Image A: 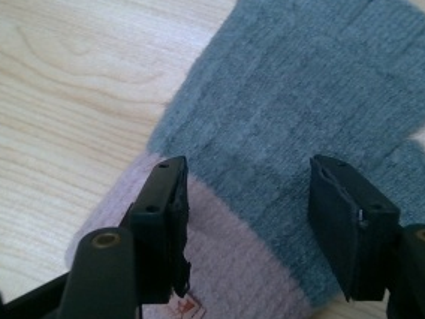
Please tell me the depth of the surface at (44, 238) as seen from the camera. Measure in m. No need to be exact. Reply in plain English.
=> Estimated at 0.14 m.
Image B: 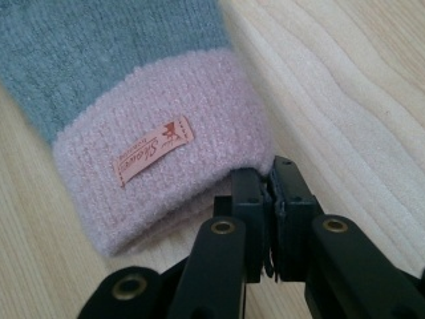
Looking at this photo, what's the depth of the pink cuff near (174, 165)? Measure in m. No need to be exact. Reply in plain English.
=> It's 0.10 m away.
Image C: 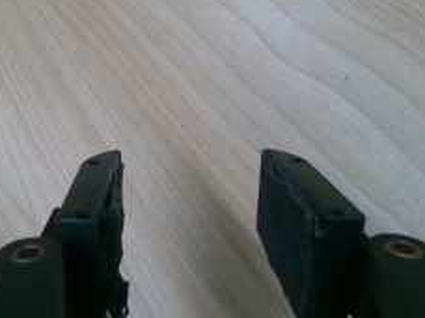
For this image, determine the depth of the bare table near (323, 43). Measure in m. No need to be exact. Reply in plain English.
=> Depth: 0.15 m.
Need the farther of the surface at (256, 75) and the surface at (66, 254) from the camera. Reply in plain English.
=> The surface at (256, 75) is further.
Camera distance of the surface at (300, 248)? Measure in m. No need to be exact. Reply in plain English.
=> I'd say 0.08 m.
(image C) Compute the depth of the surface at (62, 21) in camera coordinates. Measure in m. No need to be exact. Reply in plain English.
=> That's 0.16 m.
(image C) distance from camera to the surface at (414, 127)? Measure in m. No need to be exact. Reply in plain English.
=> The camera is 0.14 m from the surface at (414, 127).
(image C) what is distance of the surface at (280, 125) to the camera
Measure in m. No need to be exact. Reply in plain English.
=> The camera is 0.14 m from the surface at (280, 125).
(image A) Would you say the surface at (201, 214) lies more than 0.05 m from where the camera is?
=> Yes.
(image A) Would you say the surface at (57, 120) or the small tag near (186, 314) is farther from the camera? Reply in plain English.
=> The surface at (57, 120) is further away.
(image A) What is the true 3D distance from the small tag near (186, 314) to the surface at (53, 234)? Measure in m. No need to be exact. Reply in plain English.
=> ~0.07 m
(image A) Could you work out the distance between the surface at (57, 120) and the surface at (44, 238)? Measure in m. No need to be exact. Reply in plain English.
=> Roughly 0.05 m.
